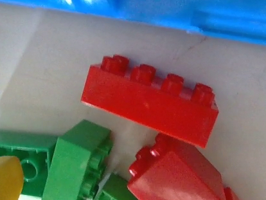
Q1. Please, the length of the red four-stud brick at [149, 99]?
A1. The overall length of the red four-stud brick at [149, 99] works out to 63 millimeters.

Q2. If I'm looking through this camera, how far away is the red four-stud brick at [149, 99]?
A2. The distance between the lens and the red four-stud brick at [149, 99] is 117 millimeters.

